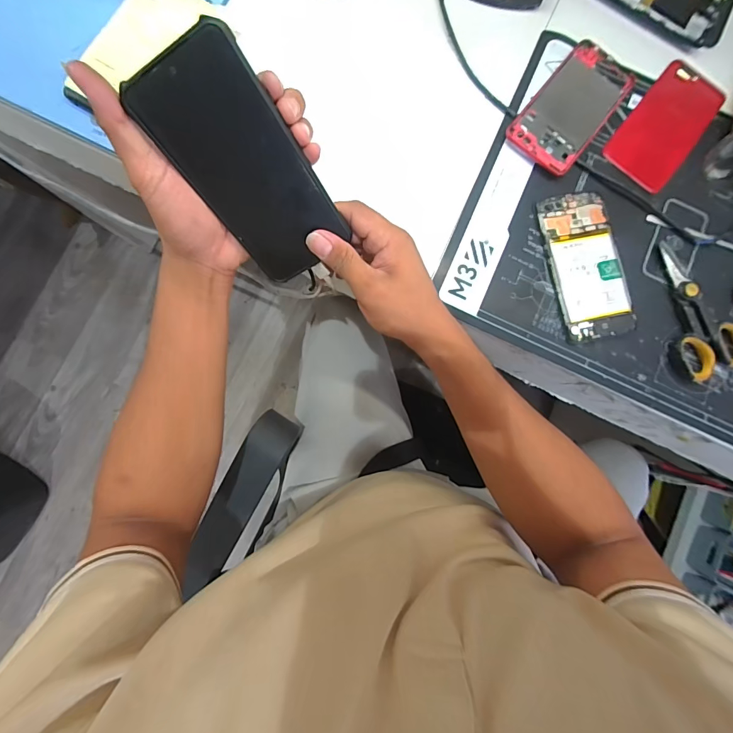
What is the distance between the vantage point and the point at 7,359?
1045 millimetres

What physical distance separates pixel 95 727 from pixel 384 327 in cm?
26.8

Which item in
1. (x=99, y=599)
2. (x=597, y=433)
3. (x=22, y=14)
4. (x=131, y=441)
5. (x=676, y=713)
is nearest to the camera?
(x=676, y=713)

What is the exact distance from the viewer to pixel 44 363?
3.527 feet

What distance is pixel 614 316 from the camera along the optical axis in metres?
0.39

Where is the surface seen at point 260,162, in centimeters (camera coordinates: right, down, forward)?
(-7.5, -14.4, 25.3)

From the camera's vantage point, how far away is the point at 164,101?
215 millimetres

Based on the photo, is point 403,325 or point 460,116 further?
point 460,116

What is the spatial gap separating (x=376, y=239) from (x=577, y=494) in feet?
0.88

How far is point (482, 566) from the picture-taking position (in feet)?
0.93

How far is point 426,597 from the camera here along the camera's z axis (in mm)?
237

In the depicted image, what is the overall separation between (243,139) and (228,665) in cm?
30.3

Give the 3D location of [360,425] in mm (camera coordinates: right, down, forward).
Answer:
(-11, 80, 554)

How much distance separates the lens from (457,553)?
0.29m

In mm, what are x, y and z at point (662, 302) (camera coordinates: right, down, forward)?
(299, -68, 401)

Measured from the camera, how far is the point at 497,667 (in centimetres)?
20.0

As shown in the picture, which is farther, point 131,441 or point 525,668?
point 131,441

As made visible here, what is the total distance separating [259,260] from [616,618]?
343mm

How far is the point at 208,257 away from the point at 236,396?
901mm

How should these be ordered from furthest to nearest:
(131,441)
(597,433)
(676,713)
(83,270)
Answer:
1. (83,270)
2. (597,433)
3. (131,441)
4. (676,713)

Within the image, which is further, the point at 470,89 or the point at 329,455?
the point at 329,455

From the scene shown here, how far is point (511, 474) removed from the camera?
1.155ft

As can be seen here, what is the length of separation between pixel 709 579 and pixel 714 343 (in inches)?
29.11
